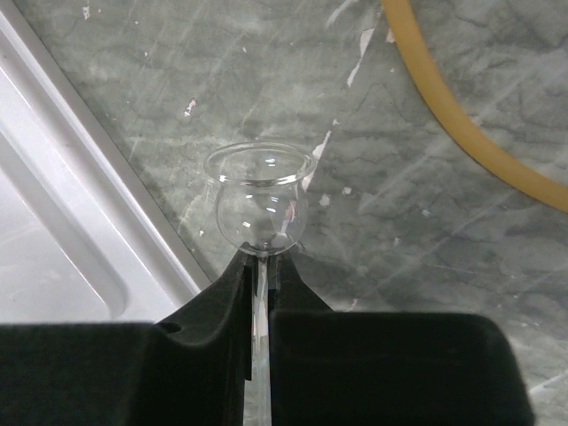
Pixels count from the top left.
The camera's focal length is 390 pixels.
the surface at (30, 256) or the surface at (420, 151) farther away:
surface at (30, 256)
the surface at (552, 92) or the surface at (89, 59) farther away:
surface at (89, 59)
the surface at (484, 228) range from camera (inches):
5
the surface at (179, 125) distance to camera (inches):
6
